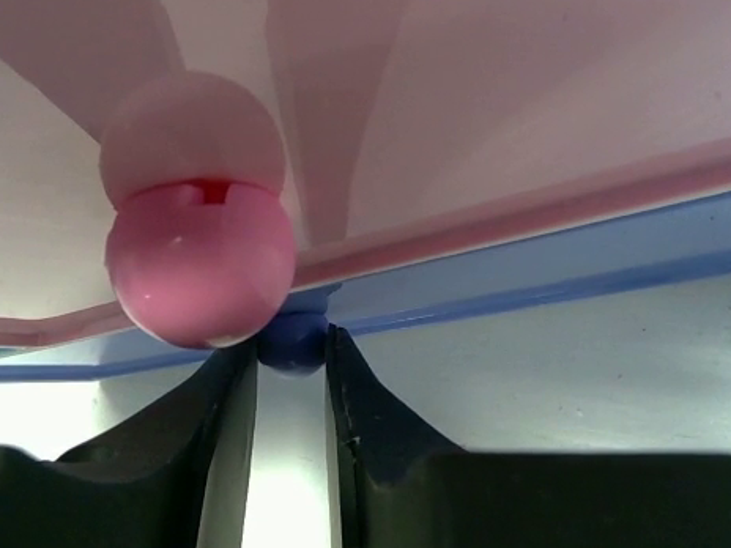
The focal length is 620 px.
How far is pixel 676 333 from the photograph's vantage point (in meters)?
0.148

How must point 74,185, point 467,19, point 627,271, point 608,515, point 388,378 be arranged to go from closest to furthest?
point 608,515 → point 467,19 → point 74,185 → point 627,271 → point 388,378

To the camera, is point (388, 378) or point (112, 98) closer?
point (112, 98)

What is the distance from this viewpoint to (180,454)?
0.242 feet

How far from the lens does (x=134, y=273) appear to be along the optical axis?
0.084 meters

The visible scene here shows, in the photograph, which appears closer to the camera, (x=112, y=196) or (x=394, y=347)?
(x=112, y=196)

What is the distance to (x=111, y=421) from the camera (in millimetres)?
222

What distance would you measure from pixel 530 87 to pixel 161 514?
6.3cm

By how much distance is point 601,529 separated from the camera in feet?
0.106

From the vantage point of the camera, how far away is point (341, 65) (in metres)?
0.067

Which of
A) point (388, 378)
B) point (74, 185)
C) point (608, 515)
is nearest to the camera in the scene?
point (608, 515)

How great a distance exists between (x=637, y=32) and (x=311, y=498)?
15.4 centimetres

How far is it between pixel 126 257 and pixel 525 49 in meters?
0.058

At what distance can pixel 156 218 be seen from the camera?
0.275 feet

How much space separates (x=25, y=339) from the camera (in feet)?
0.420

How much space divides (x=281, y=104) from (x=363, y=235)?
3.7 cm

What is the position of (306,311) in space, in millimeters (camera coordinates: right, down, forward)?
(-14, 9, 147)

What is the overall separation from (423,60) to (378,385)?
2.28 inches

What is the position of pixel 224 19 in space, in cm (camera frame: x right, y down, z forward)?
(-1.4, -2.5, 6.0)

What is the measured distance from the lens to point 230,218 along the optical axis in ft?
0.279

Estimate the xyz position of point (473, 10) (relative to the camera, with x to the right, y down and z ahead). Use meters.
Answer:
(0.011, -0.026, 0.062)

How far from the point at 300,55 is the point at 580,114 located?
0.036m

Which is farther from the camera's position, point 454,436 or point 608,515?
point 454,436
